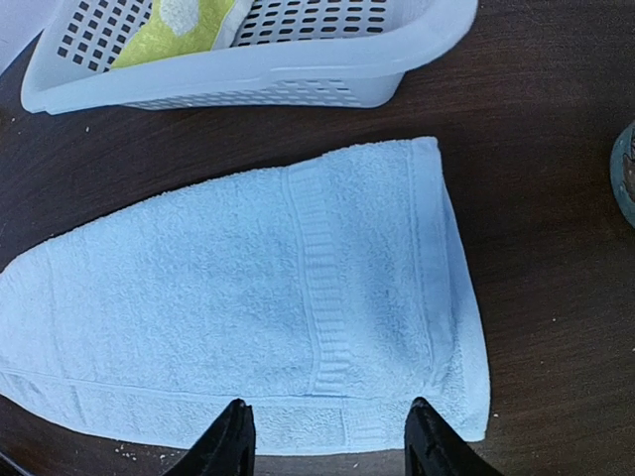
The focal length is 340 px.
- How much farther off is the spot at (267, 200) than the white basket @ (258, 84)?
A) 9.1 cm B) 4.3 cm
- A) 9.1 cm
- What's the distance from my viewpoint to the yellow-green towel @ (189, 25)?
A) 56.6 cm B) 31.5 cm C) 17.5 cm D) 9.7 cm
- C) 17.5 cm
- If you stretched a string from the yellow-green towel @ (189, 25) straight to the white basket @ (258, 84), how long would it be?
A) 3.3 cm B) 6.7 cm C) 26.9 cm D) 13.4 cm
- D) 13.4 cm
